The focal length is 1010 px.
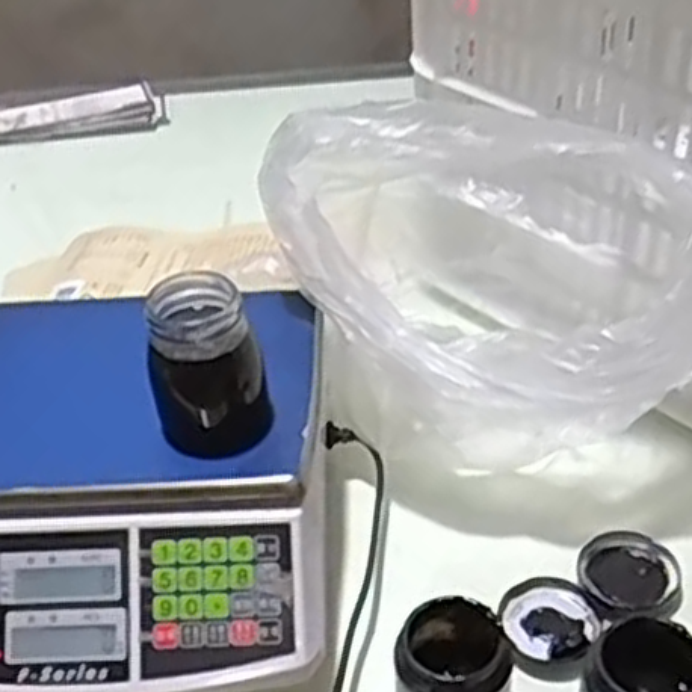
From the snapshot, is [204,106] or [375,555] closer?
[375,555]

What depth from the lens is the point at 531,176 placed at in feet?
2.448

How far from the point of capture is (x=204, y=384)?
604 millimetres

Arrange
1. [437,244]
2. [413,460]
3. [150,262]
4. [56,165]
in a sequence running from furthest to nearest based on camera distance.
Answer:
[56,165]
[150,262]
[437,244]
[413,460]

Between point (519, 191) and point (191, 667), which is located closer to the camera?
point (191, 667)

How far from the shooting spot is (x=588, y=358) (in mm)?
626

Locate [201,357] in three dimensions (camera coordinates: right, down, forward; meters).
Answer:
(-0.083, 0.007, 0.589)

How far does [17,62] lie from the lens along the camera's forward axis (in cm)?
185.7

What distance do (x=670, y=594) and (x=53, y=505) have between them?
39.5 cm

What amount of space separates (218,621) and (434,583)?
182 millimetres

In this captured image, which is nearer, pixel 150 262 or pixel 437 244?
pixel 437 244

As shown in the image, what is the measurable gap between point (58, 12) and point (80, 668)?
1.519 m

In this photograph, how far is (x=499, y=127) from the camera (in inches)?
28.99

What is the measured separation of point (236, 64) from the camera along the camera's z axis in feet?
6.398

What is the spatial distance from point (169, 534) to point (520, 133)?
37.3cm

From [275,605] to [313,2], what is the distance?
5.181ft

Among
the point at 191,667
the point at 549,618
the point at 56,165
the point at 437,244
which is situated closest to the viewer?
the point at 191,667

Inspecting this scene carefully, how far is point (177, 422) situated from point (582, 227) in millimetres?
333

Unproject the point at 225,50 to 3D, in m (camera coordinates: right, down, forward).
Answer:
(-0.220, -0.541, 1.924)

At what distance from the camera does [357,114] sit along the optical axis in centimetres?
66.2

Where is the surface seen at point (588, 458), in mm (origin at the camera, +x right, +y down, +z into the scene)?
(183, 85, 755)

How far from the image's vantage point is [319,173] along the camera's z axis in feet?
2.461

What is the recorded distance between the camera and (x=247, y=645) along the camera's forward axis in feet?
1.903
